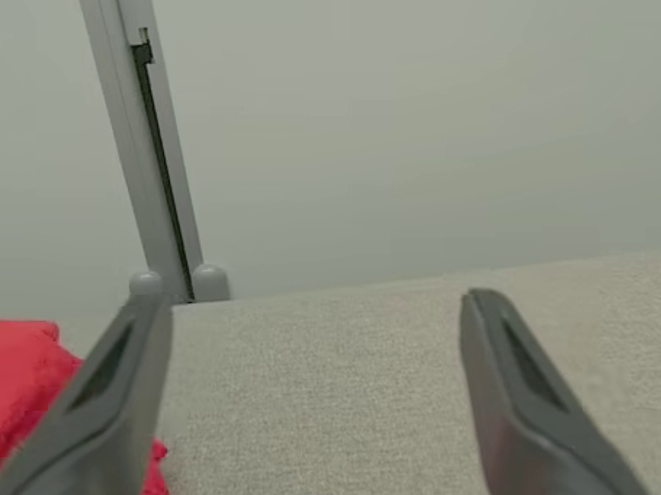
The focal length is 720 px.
[request] From the camera's point of view, is pixel (565, 151) more than 1 m away?
[reply] no
[request] What's the z-distance of pixel (590, 71) from the camera in m? Just the number.
[reply] 0.735
[request] Range to pixel (408, 391) in m? Just the number.
[reply] 0.346
[request] From this vantage point, how far off is pixel (655, 89) in m? Just the number.
[reply] 0.747
[request] Please report the distance between the lens and pixel (299, 182). Report lengths in m. Just the number.
[reply] 0.770
